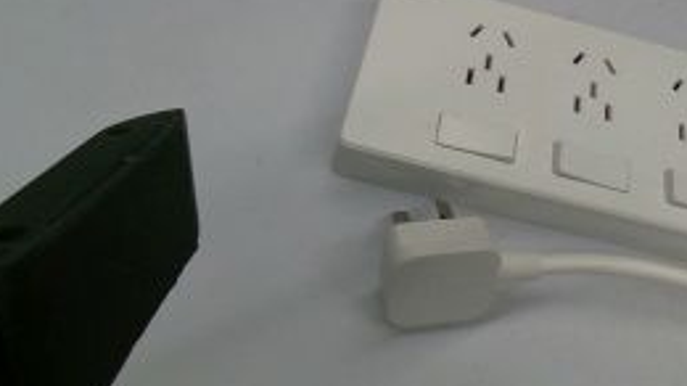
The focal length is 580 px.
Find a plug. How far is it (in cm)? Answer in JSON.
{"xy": [439, 273], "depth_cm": 17.9}
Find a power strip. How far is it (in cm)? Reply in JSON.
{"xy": [540, 120], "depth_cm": 21.9}
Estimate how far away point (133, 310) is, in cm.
7.8
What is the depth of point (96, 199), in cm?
7.0
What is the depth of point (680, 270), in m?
0.20
